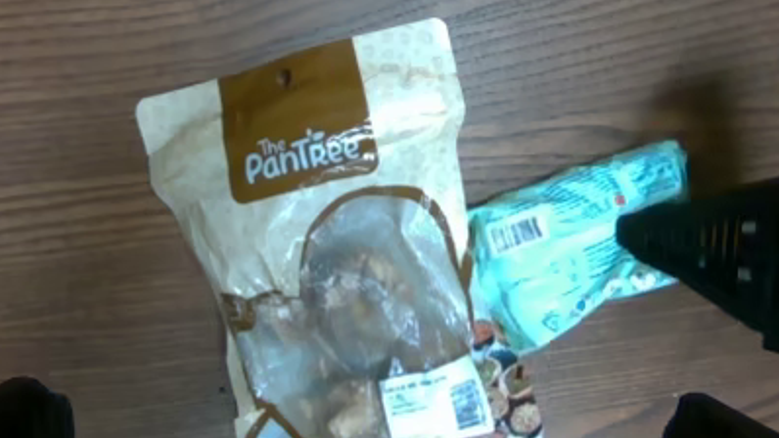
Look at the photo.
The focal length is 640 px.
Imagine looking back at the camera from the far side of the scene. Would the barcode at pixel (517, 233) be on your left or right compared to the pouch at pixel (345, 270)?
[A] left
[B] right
[A] left
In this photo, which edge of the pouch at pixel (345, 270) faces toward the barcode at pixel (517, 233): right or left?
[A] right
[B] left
[A] right
